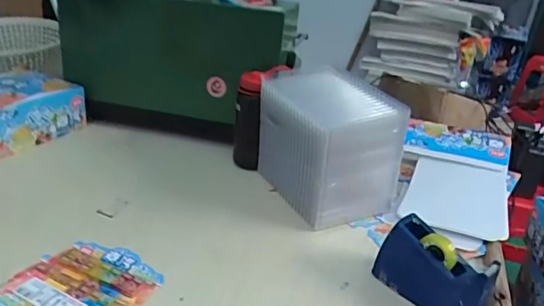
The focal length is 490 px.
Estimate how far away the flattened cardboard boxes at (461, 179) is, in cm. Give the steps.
Endpoints: (444, 124), (444, 229)
True size ~ 19.2 cm
Size in the image = 229 - 124 = 105 px
Distance = focal length * true size / size in the image = 490 * 19.2 / 105 = 89.6 cm
